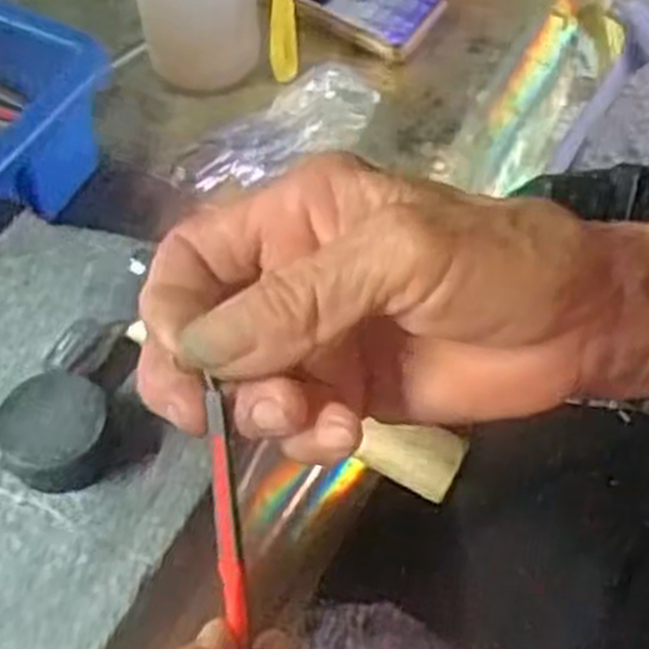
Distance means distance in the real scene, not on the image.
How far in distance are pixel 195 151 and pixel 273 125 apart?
0.137 feet

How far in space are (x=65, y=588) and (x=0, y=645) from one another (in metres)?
0.03

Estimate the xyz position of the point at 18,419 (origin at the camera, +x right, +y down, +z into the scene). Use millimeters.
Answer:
(-102, 32, 343)

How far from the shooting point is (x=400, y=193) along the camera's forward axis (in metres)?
0.24

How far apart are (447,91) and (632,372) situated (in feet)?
1.03

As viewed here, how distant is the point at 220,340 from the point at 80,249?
199 millimetres

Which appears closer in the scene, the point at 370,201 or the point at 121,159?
the point at 370,201

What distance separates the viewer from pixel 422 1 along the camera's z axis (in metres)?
0.55

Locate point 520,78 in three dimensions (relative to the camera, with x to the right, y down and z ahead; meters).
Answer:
(0.110, -0.138, 0.547)

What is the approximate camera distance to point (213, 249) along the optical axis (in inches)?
9.86

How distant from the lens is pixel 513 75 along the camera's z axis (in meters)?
0.55

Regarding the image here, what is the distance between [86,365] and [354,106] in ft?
0.69

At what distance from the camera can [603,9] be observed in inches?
23.09

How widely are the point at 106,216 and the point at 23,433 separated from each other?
0.578 feet

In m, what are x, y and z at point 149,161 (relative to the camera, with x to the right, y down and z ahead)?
(-0.089, -0.083, 0.511)

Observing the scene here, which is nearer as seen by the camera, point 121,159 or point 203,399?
point 203,399

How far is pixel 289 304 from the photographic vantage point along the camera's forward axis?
23.0 cm

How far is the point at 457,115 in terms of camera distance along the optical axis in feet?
1.73

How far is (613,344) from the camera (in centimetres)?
24.8

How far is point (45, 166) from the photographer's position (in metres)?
0.48
